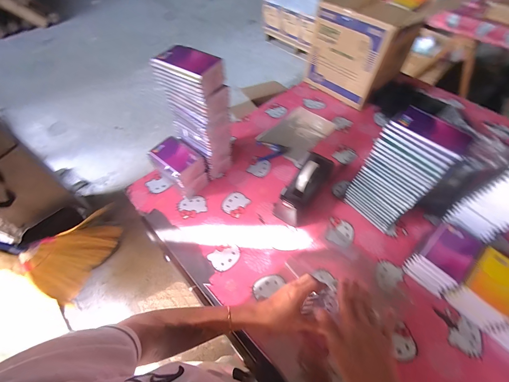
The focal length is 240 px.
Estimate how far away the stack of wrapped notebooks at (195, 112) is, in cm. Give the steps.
Edges: (176, 45), (225, 172)
Actual span ≈ 37.2 cm
Apparent span = sqrt((225 - 176)^2 + (172 - 45)^2) = 136 px
Depth = focal length * actual span / apparent span = 240 * 37.2 / 136 = 65.6 cm
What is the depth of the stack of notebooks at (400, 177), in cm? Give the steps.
Edges: (446, 122), (366, 219)
Actual span ≈ 30.4 cm
Apparent span = sqrt((446 - 366)^2 + (219 - 122)^2) = 126 px
Depth = focal length * actual span / apparent span = 240 * 30.4 / 126 = 57.9 cm
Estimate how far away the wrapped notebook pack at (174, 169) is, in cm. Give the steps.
Edges: (157, 144), (205, 186)
Actual span ≈ 18.3 cm
Apparent span = sqrt((205 - 157)^2 + (186 - 144)^2) = 64 px
Depth = focal length * actual span / apparent span = 240 * 18.3 / 64 = 68.6 cm
